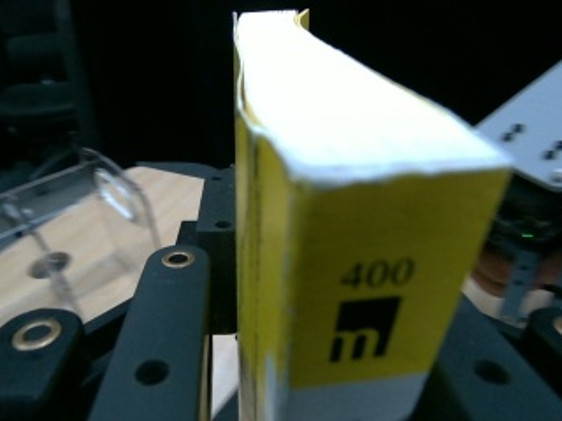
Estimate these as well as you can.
**Question:** Would you say the point at [7, 49] or the book at [362, 264] is farther from the camera? Tell me briefly.
**Answer:** That would be the point at [7, 49].

**Question:** Which is the more faraway one, the point at [151, 334] or the point at [16, 95]? Tell me briefly.
**Answer:** Looks like the point at [16, 95].

**Question:** What's the camera's distance to the point at [50, 186], in cm? No need to be exact. Tell me briefly.
**Answer:** I'd say 35 cm.

**Question:** What's the spatial distance between the book at [362, 264] and the point at [7, 49], in cm? No need to be exact. Tell me briefly.
**Answer:** Approximately 243 cm.

